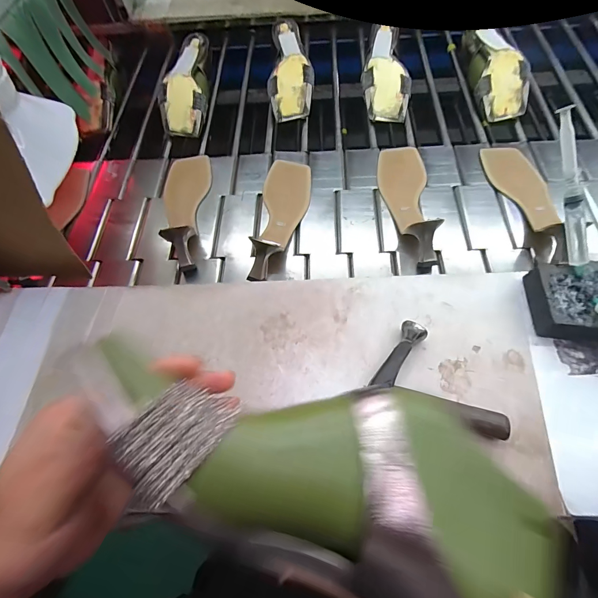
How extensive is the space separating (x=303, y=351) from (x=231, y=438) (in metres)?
0.244

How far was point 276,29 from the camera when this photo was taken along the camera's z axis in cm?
67.5

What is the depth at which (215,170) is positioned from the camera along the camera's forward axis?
59.0 centimetres

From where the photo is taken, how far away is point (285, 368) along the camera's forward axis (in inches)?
14.67

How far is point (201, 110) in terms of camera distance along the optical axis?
0.626 meters

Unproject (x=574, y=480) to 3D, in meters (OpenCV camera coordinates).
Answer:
(0.254, 0.167, 0.307)

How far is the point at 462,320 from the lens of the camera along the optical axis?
384 mm

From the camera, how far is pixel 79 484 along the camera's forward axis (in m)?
0.160

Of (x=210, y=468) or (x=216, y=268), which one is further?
(x=216, y=268)

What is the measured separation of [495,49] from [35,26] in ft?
2.503

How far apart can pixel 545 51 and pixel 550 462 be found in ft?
2.762

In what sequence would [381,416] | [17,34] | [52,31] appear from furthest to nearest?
[52,31]
[17,34]
[381,416]

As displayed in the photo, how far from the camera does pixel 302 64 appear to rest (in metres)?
0.623

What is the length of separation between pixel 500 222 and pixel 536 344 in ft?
0.737

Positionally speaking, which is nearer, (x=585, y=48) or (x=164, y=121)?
(x=164, y=121)

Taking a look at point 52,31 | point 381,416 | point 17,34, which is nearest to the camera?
point 381,416

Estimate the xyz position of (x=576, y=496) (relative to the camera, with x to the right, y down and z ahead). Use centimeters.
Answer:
(25.0, 17.9, 30.1)

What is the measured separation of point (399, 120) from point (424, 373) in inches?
19.01

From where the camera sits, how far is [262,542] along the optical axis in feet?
0.451

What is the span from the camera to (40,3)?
19.91 inches

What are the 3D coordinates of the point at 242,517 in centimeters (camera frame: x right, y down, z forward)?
(-2.3, 8.8, 13.4)

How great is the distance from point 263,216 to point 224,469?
0.452 metres

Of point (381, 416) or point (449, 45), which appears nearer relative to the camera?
point (381, 416)
